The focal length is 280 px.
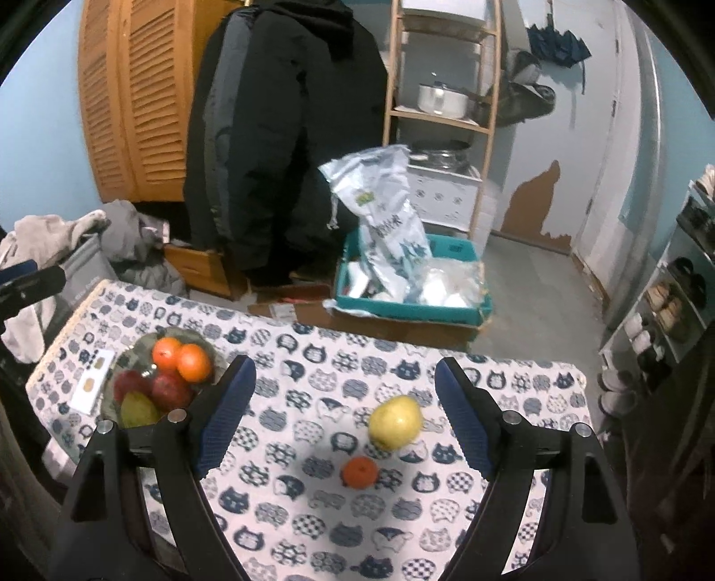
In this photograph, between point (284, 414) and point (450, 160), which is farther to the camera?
point (450, 160)

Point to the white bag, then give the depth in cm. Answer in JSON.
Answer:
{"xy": [384, 215], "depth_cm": 61.3}

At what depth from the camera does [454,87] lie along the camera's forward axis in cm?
57.1

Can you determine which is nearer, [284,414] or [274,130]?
[284,414]

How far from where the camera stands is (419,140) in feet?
2.767

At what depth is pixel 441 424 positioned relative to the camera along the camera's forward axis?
1.170 ft

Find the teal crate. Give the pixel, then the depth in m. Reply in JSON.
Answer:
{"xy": [402, 309], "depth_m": 0.561}

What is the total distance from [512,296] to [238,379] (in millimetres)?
1320

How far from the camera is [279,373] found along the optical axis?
39.3cm

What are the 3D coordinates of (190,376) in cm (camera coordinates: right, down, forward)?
(-22.9, 13.0, 34.7)

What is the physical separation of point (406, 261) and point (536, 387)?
38.0 cm

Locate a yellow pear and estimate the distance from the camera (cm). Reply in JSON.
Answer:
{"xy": [396, 423], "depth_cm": 31.1}

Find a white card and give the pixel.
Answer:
(91,380)

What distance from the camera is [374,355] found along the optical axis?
1.403 ft

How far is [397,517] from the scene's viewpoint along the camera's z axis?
25.4cm

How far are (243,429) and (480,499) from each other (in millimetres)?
341

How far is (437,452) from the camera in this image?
324 millimetres

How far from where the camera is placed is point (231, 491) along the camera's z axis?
0.822 feet

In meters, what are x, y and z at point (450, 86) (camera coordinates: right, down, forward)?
(0.289, -0.561, 0.572)

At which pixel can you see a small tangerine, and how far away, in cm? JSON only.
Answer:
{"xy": [360, 472], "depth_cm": 27.5}

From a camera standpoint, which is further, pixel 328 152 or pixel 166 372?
pixel 328 152

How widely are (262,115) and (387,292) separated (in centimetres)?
48.4
